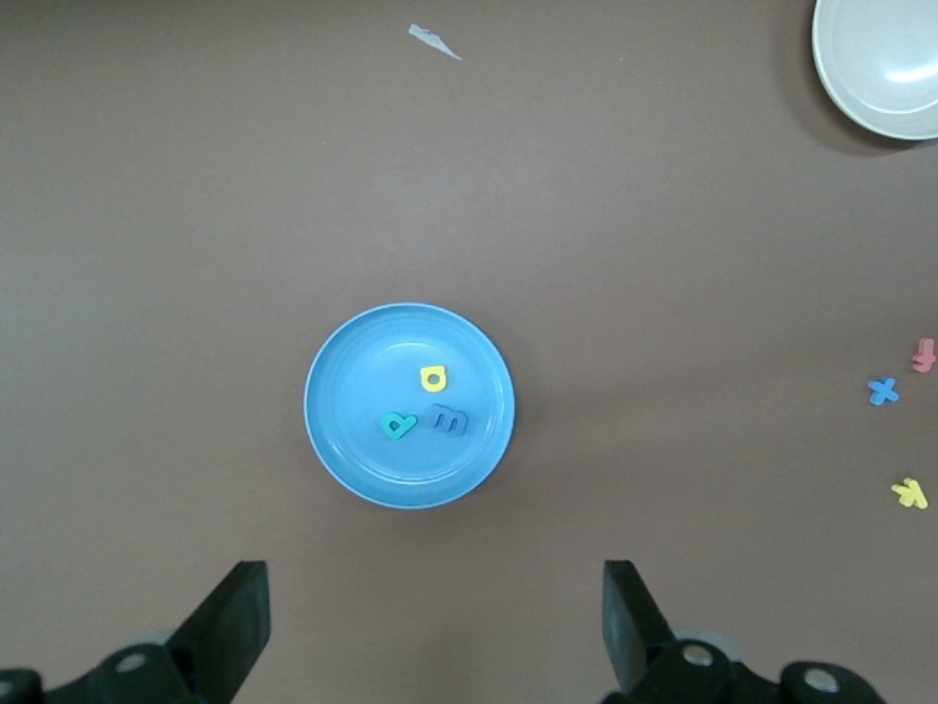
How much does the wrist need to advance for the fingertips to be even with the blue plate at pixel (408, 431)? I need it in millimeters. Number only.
388
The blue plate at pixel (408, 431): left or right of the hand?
left
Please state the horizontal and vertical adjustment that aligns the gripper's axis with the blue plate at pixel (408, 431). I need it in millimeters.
54 to the left and 43 down
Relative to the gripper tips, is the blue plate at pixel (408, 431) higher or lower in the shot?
higher
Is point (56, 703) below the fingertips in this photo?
yes
